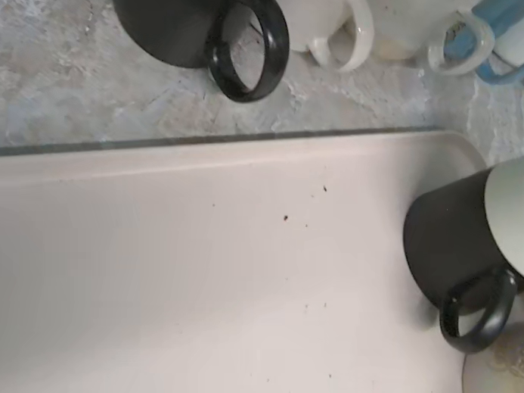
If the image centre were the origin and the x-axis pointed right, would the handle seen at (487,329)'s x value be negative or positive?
Positive
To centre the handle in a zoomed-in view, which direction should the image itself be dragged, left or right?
Left
